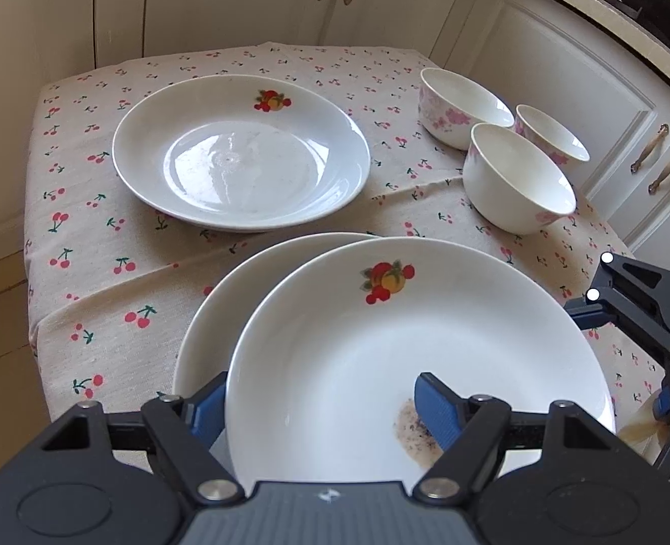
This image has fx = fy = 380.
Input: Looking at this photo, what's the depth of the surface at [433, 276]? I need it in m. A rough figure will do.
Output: About 0.19 metres.
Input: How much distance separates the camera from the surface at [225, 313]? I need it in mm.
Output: About 159 millimetres.
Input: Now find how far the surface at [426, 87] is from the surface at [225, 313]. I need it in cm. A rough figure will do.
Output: About 30 centimetres.
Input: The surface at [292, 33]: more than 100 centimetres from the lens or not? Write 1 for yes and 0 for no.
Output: 0
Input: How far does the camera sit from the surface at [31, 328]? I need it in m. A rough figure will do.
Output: About 0.16 metres.
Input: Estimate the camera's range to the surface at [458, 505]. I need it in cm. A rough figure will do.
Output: About 5 centimetres.
